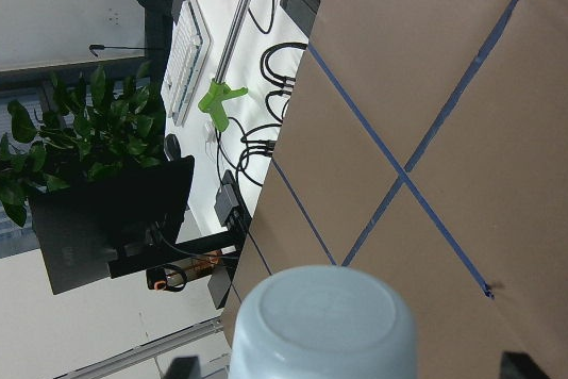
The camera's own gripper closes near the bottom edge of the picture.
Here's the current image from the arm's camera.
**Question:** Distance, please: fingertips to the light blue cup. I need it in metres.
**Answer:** 0.024 metres.

